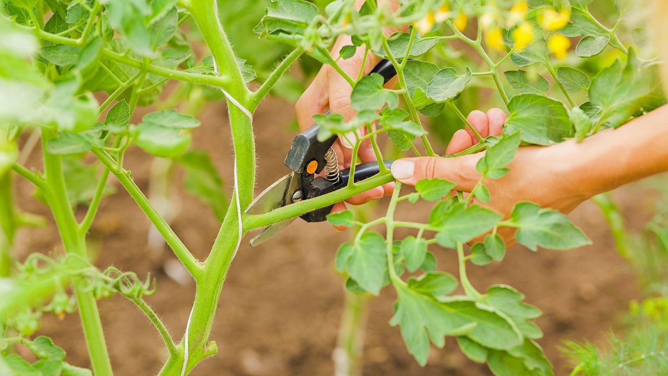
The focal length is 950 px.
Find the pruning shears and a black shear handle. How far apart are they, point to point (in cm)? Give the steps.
Pruning shears: pixel (307, 174), depth: about 78.8 cm
Black shear handle: pixel (310, 136), depth: about 75.8 cm
Offset in the image plane: about 2.9 cm
Depth offset = 78.8 - 75.8 = 3.0 cm
Distance = sqrt(offset in the image plane^2 + depth offset^2) = sqrt(2.9^2 + 3.0^2) = 4.2 cm
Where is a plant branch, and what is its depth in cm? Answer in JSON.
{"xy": [152, 214], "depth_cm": 69.5}
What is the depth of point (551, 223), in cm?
61.0
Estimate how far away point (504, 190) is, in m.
0.72
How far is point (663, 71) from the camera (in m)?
0.64
